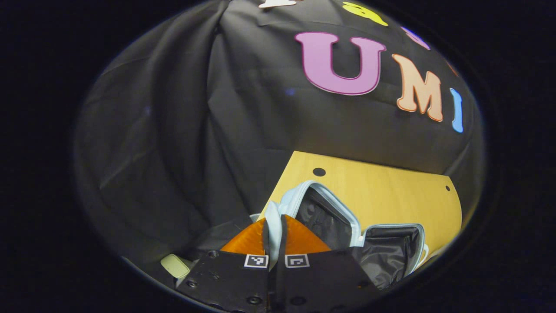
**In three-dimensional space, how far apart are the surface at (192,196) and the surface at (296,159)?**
0.541 meters

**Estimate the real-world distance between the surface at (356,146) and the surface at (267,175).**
0.504 meters

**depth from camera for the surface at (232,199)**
0.769 meters

